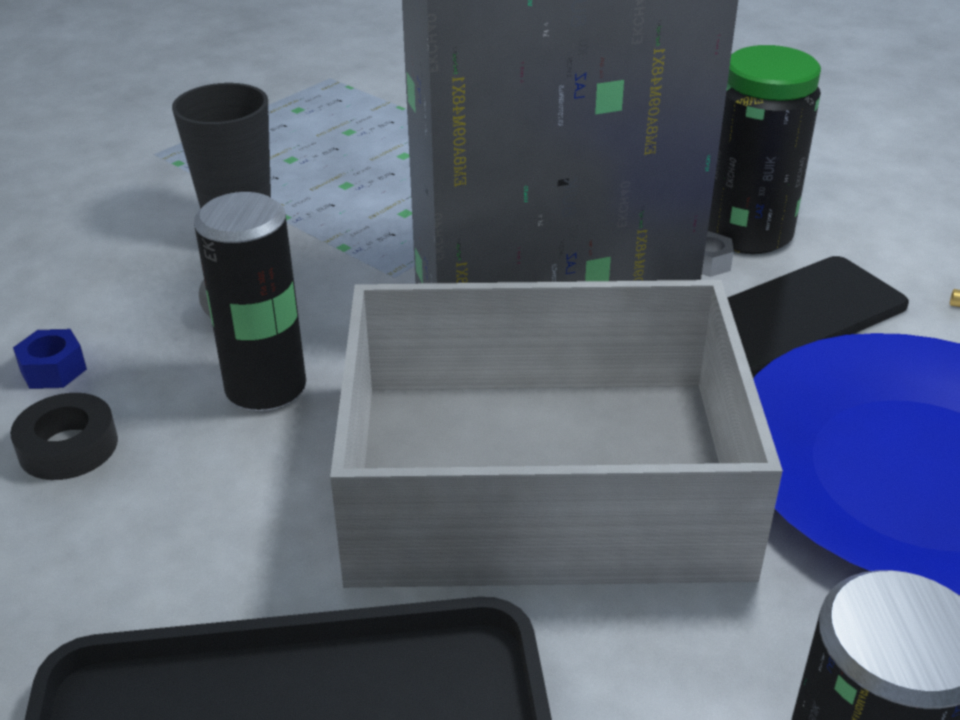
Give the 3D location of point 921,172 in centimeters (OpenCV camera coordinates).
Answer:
(37.5, -15.9, 98.2)

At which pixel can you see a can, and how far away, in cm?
(252, 299), 68.1 cm

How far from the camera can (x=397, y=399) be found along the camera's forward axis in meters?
0.743

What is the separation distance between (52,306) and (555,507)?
0.439 metres

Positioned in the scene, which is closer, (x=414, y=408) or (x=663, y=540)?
(x=663, y=540)

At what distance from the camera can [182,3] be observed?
1300 mm

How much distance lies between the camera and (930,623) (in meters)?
0.447

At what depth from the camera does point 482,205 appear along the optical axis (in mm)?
717

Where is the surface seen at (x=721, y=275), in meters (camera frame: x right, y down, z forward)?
(0.179, -0.063, 0.859)

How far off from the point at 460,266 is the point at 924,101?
0.586m

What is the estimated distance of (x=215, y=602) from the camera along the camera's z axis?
2.017 ft

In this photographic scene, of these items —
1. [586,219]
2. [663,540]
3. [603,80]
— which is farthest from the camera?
[586,219]

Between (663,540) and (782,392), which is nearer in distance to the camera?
(663,540)

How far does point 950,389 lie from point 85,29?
957mm

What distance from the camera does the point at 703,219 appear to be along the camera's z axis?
2.555ft

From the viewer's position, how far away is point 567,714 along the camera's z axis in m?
0.559

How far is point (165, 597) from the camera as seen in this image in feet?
2.026

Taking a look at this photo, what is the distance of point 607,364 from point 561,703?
245 mm
